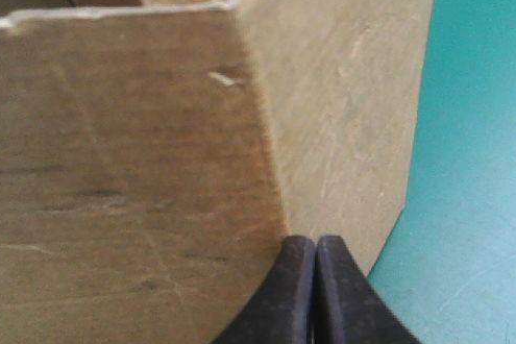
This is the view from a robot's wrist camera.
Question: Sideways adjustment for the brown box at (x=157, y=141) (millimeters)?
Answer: 29mm to the left, approximately.

